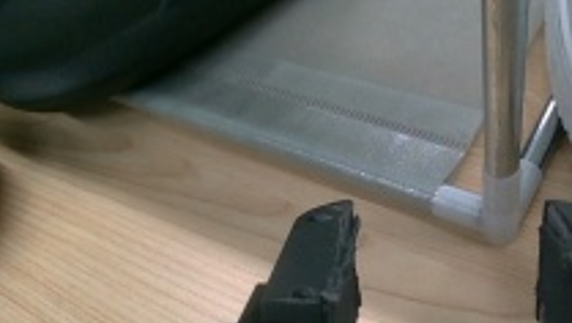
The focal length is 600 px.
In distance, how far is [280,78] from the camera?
0.258m

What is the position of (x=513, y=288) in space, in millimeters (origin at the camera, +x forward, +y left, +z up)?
(173, -70, -39)

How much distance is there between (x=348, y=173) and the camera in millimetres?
214

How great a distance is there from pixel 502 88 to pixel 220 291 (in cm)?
12.0

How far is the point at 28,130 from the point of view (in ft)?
0.972

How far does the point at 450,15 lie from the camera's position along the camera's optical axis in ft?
0.827

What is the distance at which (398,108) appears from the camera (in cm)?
22.7

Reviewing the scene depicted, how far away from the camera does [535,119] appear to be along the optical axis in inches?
8.10

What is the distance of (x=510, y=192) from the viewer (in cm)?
16.8

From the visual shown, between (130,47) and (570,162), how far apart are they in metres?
0.176

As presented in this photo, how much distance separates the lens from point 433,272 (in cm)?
18.6

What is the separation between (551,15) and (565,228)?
0.133 meters

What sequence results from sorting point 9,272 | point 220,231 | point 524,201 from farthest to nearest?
point 9,272, point 220,231, point 524,201

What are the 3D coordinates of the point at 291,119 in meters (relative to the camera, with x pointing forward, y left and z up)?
(0.240, -0.003, 0.016)

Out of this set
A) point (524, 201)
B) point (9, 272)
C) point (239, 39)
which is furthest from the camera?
point (239, 39)

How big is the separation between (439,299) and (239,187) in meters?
0.092

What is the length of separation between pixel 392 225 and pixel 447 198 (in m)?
0.022

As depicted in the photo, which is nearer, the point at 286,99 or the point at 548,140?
the point at 548,140

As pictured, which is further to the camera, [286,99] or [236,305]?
[286,99]

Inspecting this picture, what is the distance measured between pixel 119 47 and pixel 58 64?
2.4 centimetres

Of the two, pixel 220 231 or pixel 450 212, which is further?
pixel 220 231

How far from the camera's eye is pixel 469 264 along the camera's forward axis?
18.4 cm

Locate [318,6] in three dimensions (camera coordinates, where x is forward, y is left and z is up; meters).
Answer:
(0.281, -0.016, 0.070)
